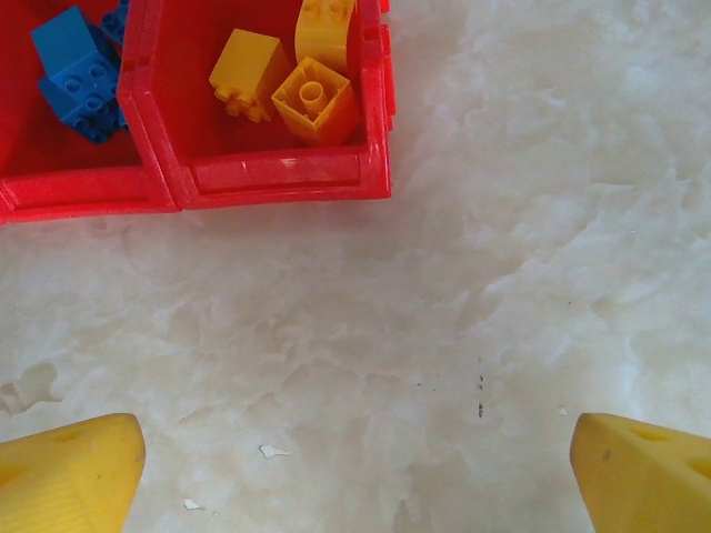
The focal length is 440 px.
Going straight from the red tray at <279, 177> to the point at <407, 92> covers 0.11 metres.
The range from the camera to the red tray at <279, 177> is 0.23 metres.
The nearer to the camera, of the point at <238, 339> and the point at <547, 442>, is the point at <547, 442>.
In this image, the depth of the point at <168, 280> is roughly 0.27 metres.
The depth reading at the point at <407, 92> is 0.28 metres.
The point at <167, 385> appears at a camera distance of 0.25 metres.
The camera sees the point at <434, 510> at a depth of 0.22 metres.
